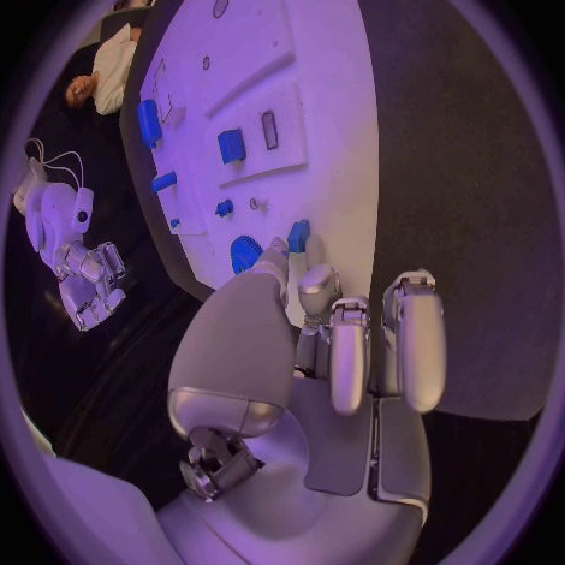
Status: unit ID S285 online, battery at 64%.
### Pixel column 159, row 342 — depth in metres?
Approx. 0.689m.

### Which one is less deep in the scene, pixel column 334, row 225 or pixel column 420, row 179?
Pixel column 420, row 179.

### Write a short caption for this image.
Robot hand beside a parts table

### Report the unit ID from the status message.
S285

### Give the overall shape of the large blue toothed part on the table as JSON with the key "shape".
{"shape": "round"}

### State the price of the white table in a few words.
Can't tell from the photo.

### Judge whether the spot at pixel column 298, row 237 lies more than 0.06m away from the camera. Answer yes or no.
Yes.

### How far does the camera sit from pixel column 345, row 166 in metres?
Approx. 0.103m.

